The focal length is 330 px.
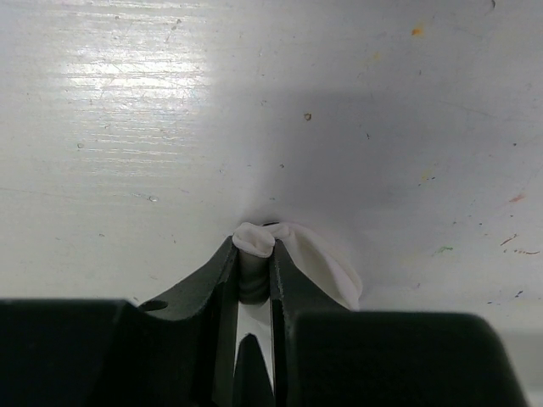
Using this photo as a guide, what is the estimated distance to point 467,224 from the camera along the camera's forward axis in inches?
6.17

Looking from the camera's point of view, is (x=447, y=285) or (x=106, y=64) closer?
(x=106, y=64)

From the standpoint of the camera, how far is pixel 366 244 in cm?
16.4

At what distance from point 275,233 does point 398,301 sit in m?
0.095

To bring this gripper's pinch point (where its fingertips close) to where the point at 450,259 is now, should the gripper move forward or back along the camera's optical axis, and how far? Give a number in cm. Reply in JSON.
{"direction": "forward", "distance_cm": 2.3}

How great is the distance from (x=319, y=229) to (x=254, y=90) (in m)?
0.073

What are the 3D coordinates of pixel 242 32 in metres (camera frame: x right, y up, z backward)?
(-0.009, 0.054, -0.103)

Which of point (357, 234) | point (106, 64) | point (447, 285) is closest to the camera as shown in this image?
point (106, 64)

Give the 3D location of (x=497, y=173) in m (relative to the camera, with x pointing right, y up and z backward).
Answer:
(0.096, 0.014, -0.138)

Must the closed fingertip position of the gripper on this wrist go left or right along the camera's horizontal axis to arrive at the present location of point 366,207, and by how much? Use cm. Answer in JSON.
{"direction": "right", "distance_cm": 4.9}

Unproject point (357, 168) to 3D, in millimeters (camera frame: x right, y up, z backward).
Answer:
(36, 15, -136)

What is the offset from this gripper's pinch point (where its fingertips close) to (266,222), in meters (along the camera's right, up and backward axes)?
(0.004, 0.010, -0.005)

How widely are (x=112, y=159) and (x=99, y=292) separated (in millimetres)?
94

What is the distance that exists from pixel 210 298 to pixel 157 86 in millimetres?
76

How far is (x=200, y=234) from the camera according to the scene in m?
0.159

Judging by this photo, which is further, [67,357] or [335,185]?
[335,185]

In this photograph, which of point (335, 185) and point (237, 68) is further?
point (335, 185)

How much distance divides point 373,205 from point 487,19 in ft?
0.253

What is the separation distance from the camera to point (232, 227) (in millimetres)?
156

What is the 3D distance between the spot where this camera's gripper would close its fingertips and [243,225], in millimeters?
11

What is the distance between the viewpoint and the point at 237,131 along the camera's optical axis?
0.125 meters

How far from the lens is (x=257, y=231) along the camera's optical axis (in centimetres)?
14.4

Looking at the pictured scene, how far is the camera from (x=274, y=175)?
0.138 meters

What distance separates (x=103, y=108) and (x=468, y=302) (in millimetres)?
216

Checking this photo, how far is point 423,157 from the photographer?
13.3 cm

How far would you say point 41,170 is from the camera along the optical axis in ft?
0.442

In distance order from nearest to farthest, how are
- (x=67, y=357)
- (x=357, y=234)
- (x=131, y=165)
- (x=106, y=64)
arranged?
(x=67, y=357) → (x=106, y=64) → (x=131, y=165) → (x=357, y=234)
